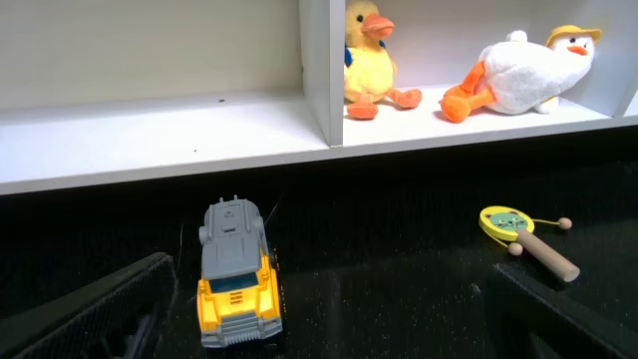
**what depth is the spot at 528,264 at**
Around 29.6cm.

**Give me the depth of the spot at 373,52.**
The depth is 35.6cm.

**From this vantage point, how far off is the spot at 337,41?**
Close to 25.2cm.

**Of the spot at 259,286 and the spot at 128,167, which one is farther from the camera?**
The spot at 128,167, by depth.

